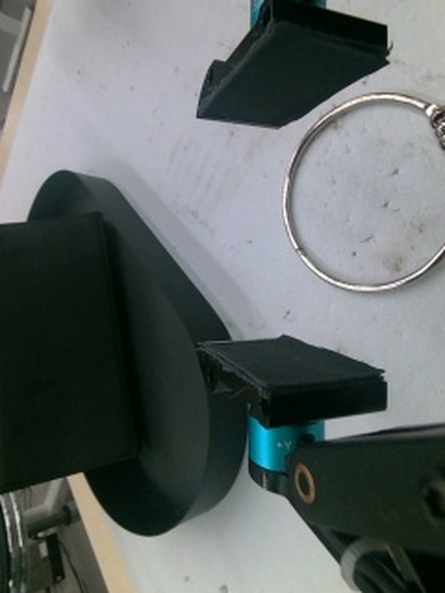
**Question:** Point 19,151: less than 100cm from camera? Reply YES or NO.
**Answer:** YES

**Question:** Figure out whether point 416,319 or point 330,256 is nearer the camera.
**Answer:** point 416,319

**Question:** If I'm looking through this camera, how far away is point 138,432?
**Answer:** 29.1cm

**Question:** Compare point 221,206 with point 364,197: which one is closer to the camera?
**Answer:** point 364,197

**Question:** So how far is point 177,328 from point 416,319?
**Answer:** 15.0cm

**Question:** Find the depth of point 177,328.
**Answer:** 26.6cm

